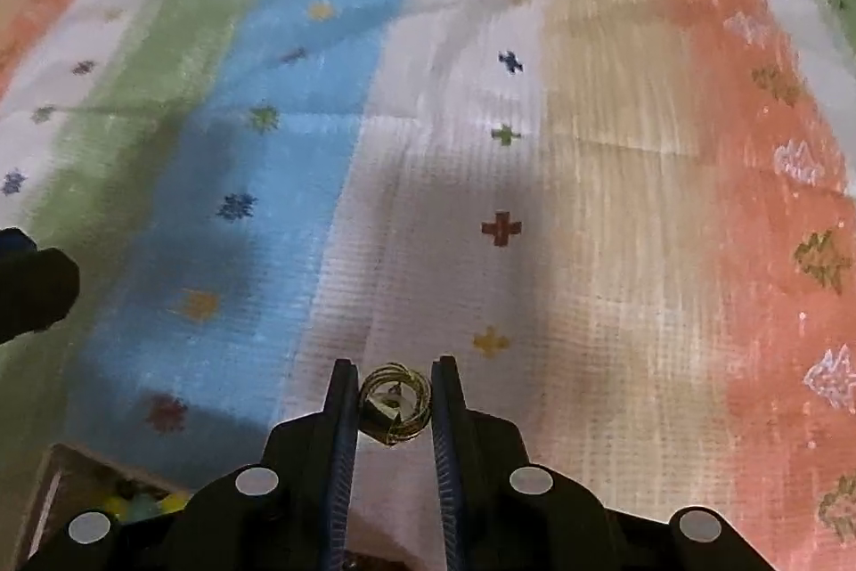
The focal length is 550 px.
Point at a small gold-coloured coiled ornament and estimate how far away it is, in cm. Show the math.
Position in the image: (392, 391)
Opposite edges: (395, 362), (395, 444)
Size in the image = 444 - 362 = 82 px
Real size ≈ 1.9 cm
Distance = focal length * real size / size in the image = 550 * 1.9 / 82 = 12.7 cm
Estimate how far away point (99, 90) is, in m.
0.35
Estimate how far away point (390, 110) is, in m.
0.31
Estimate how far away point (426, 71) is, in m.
0.32
